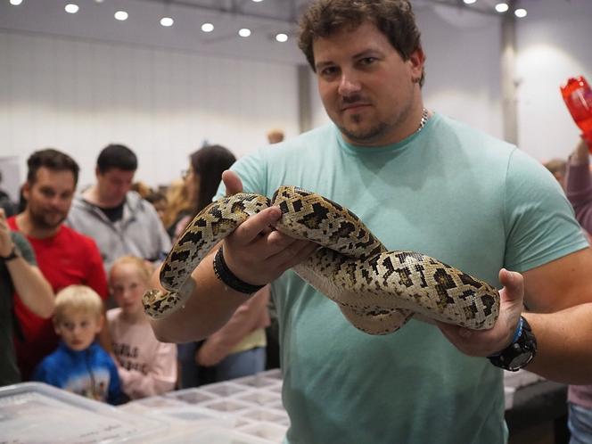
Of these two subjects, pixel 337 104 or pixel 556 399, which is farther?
pixel 556 399

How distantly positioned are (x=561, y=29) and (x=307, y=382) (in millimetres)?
4405

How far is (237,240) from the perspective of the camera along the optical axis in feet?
4.29

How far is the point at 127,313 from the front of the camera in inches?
132

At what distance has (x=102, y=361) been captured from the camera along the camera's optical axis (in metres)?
2.99

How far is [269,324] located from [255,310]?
0.40 m

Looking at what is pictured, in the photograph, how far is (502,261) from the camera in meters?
1.64

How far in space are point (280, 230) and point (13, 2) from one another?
148 cm

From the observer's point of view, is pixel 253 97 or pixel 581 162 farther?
pixel 253 97

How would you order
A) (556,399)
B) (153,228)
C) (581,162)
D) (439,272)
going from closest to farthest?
1. (439,272)
2. (581,162)
3. (556,399)
4. (153,228)

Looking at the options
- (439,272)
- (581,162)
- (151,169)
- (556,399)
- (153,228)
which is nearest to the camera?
(439,272)

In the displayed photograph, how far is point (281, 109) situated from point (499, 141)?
25.0 ft

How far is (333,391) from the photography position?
1646 millimetres

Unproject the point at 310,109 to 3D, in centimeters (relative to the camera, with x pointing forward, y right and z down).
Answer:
(821, 17, -132)

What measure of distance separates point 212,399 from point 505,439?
132cm

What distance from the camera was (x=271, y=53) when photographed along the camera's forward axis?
240 inches

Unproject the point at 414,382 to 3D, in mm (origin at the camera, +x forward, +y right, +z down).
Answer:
(1604, 269, 365)

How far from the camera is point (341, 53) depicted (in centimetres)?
167

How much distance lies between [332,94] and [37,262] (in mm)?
1981

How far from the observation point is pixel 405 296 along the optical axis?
4.19ft

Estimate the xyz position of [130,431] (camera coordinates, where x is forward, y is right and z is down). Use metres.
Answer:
(1.79, -0.42, 0.53)

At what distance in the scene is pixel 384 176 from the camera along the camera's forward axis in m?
1.69

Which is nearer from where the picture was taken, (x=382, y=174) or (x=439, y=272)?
(x=439, y=272)
